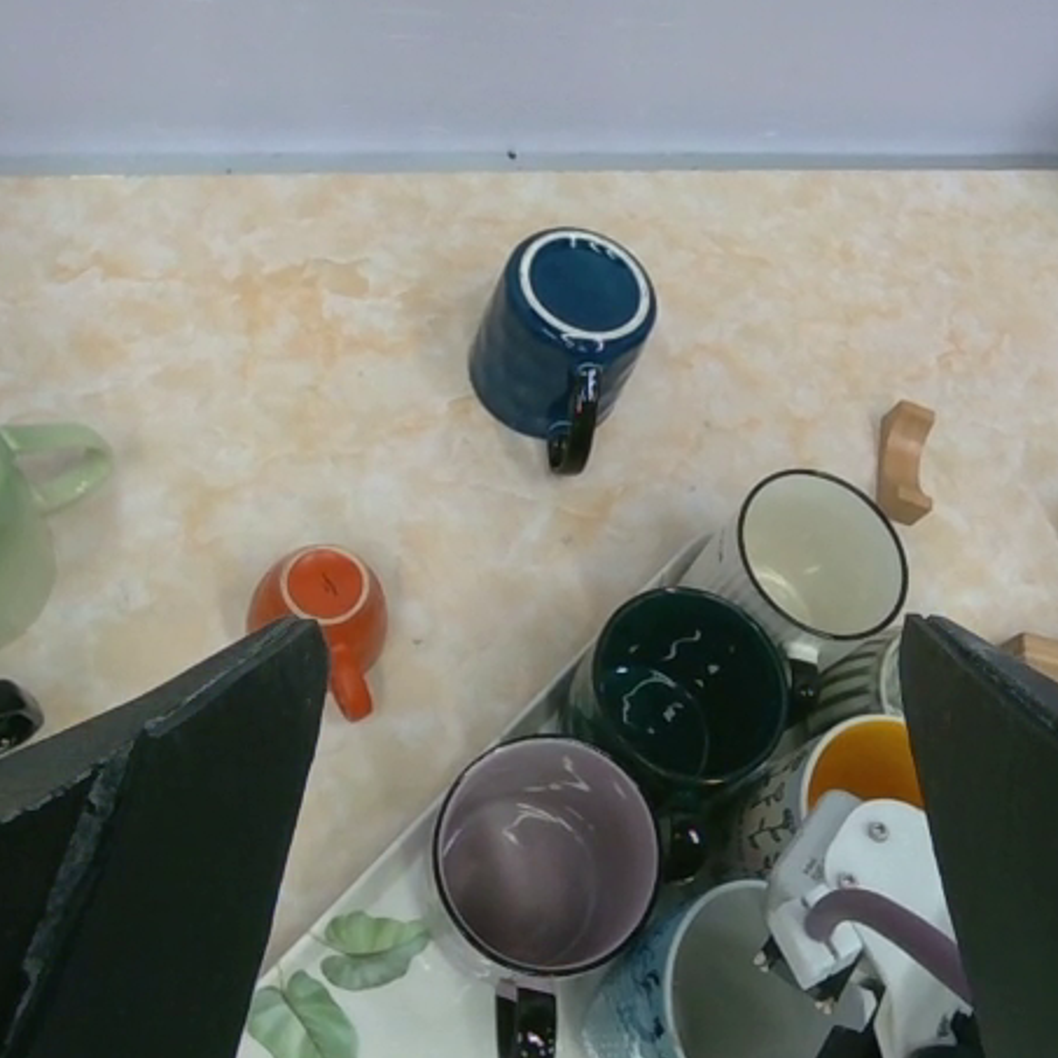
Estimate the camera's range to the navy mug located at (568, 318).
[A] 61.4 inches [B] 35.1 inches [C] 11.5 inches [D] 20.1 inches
D
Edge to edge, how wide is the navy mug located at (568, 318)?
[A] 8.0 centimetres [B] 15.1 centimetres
A
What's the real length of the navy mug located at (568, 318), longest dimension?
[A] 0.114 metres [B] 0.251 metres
A
